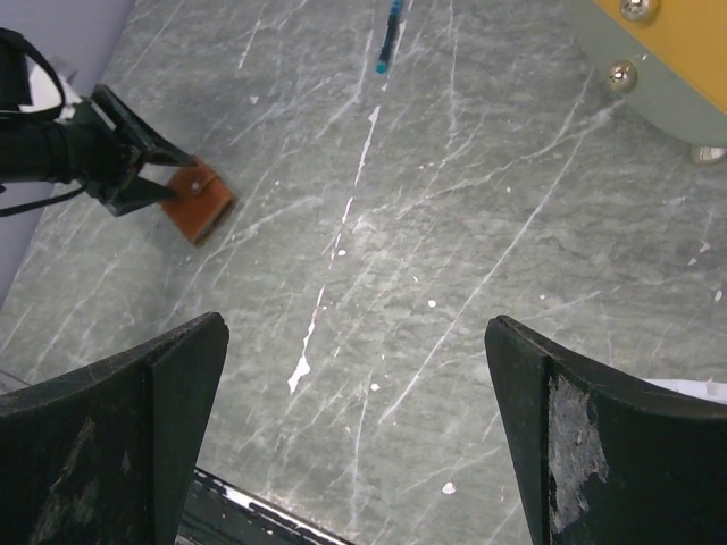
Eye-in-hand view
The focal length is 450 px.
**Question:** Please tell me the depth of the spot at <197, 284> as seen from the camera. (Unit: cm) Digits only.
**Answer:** 52.7

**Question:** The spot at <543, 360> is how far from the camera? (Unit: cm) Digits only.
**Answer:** 9.8

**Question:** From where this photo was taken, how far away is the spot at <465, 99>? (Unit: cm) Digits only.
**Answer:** 47.0

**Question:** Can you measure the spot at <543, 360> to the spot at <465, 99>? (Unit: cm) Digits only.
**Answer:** 42.6

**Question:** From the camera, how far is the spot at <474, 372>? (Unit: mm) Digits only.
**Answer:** 391

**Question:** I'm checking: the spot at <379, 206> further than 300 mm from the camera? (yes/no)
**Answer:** Yes

